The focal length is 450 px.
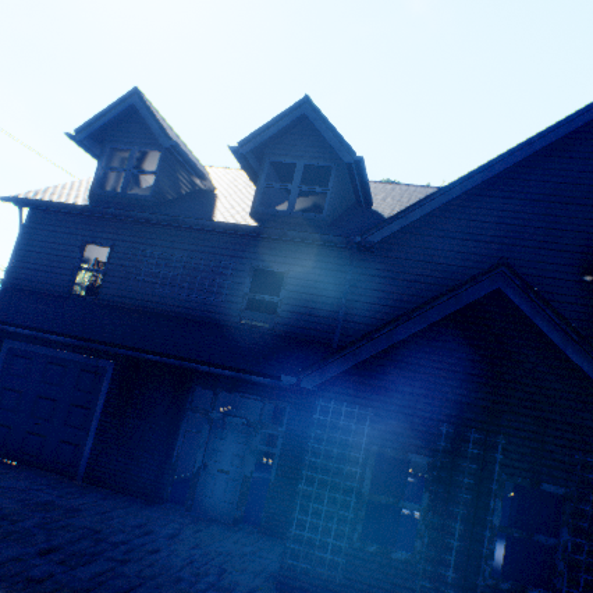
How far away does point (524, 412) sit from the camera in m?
6.54

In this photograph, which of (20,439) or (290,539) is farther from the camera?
(20,439)

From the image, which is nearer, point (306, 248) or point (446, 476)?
point (446, 476)

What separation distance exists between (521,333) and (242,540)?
674cm

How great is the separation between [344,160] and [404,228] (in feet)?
7.34

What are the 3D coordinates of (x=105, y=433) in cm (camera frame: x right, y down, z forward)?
(-469, 342, 1114)

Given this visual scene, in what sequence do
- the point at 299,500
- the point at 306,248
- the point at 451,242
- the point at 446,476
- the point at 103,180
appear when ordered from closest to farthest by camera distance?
the point at 446,476 < the point at 299,500 < the point at 451,242 < the point at 306,248 < the point at 103,180

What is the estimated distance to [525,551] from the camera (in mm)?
6310

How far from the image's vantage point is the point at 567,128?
383 inches

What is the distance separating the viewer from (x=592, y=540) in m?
5.81

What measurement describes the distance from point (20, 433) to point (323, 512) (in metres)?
9.02

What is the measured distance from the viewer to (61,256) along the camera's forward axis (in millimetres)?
12955

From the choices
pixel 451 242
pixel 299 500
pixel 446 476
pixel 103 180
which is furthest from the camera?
pixel 103 180

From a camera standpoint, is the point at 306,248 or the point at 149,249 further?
the point at 149,249

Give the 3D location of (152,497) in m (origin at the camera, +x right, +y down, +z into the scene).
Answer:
(-3.36, 4.74, 10.35)

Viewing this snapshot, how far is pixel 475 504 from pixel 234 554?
4509mm

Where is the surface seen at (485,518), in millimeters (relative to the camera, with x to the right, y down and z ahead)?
(2863, 3367, 6266)

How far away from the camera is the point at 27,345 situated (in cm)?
1245

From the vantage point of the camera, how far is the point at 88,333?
1069 centimetres

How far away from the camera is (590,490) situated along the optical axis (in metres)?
5.98

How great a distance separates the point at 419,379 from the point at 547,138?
21.5 ft

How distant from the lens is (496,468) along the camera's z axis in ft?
21.0

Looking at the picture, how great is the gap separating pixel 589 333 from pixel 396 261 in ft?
14.4
